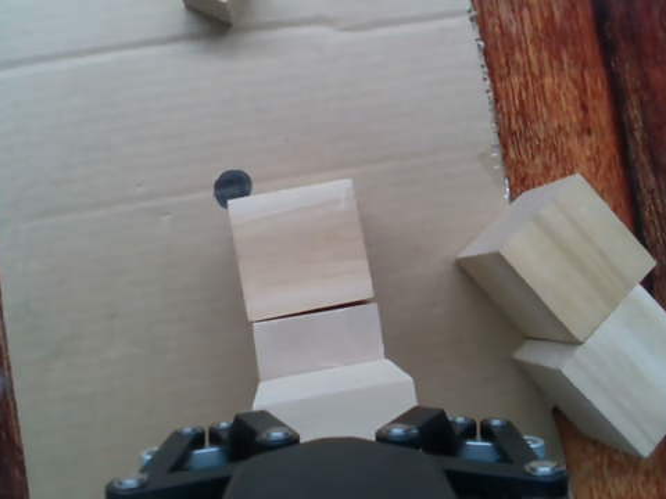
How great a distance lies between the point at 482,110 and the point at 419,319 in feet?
0.419

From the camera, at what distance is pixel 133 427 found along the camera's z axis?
0.348 m

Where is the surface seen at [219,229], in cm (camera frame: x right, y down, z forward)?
(-6.4, -1.1, 35.4)

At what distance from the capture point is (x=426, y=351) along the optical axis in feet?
1.160

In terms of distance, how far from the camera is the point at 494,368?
0.355 metres

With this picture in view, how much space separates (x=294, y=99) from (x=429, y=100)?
3.08 inches

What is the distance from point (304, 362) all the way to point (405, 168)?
0.134m

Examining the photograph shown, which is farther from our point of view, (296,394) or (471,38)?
(471,38)

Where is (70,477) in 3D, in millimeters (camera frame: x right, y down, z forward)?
(-143, 124, 347)

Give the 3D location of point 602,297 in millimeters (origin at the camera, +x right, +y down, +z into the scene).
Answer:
(131, 23, 302)

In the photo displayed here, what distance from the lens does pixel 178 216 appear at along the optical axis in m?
0.354

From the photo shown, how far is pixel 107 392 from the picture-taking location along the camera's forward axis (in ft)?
1.144

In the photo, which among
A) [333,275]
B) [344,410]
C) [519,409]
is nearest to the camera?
[344,410]

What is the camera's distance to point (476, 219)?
360 mm

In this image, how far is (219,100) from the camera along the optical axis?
358 mm

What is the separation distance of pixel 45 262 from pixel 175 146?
96 mm

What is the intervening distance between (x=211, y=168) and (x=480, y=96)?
16.2cm

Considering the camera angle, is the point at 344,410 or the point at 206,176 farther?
the point at 206,176

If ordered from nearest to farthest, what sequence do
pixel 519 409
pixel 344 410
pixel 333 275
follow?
pixel 344 410 < pixel 333 275 < pixel 519 409

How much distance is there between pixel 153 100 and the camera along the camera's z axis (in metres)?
0.358

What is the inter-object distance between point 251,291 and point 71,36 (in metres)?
0.190

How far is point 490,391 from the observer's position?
1.161 feet

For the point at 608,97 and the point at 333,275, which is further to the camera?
the point at 608,97
